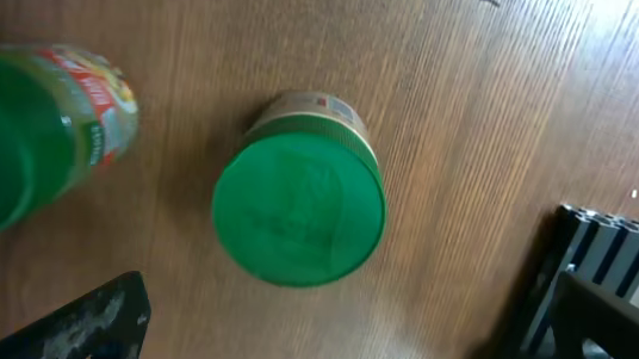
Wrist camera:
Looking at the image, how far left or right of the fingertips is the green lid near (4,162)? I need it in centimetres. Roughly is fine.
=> left 12 centimetres
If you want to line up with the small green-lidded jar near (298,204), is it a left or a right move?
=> left
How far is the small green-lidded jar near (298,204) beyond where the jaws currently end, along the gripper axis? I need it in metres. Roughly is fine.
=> 0.05 metres
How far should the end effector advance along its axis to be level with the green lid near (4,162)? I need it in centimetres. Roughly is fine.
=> 5 centimetres
